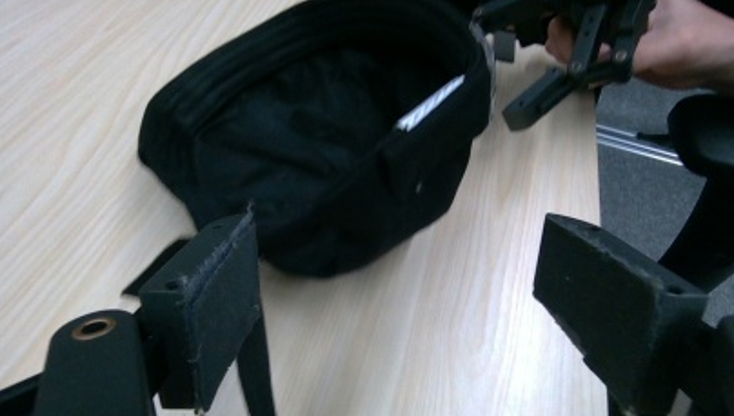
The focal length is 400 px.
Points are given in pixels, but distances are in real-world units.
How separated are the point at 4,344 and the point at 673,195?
1528 mm

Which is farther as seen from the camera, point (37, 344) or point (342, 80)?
point (342, 80)

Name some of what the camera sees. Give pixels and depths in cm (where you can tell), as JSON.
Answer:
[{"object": "cap", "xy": [342, 149], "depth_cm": 27.8}, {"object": "black strap", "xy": [251, 376]}]

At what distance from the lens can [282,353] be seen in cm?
20.4

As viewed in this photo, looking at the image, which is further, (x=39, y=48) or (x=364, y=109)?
(x=39, y=48)

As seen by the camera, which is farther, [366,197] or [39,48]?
[39,48]

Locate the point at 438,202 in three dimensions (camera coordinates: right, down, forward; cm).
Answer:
(3.6, -0.3, 19.9)

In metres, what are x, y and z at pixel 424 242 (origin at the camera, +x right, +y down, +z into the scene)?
(0.036, 0.022, 0.248)

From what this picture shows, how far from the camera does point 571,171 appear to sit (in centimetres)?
29.3

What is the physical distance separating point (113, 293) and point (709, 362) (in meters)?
0.248

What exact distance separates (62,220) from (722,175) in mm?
459

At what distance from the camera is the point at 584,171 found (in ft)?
0.967

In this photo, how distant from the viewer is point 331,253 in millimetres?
178

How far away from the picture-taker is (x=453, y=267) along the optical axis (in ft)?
0.788

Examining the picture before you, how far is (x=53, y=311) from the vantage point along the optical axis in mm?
206

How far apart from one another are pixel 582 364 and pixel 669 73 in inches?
8.03

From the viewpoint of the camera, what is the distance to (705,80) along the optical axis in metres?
0.283

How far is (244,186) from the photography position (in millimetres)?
259
